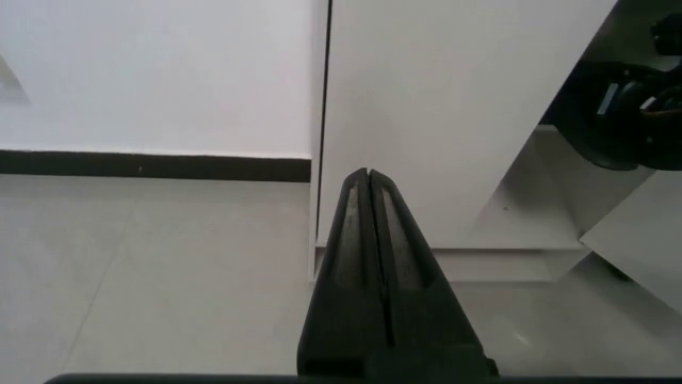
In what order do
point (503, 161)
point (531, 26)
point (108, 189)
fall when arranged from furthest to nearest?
point (108, 189), point (503, 161), point (531, 26)

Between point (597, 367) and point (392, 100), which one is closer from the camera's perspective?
point (392, 100)

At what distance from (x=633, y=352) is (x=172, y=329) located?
0.632m

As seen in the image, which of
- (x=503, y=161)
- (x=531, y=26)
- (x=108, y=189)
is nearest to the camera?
(x=531, y=26)

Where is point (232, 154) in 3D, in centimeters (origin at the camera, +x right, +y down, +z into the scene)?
(-18.6, -7.2, 60.1)

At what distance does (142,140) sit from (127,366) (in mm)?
351

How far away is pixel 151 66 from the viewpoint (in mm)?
494

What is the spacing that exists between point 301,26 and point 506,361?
1.735 ft

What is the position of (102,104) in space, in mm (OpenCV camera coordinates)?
(-367, -142, 528)

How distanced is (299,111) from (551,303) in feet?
1.602

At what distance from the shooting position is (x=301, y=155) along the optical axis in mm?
616

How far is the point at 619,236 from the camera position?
1.318 ft

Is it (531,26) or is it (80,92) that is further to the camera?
(80,92)

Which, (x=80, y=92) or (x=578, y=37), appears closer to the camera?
(x=578, y=37)

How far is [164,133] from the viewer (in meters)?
0.571

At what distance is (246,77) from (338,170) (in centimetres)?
23.0

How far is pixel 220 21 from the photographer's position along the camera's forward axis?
0.457 meters

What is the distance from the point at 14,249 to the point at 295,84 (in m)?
0.465

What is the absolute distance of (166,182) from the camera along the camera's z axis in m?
0.565

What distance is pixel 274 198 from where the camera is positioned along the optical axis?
0.566 metres

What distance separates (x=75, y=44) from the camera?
46.6 cm

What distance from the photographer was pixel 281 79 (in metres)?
0.519

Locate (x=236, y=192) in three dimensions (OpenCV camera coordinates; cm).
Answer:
(-17.0, -0.5, 56.6)
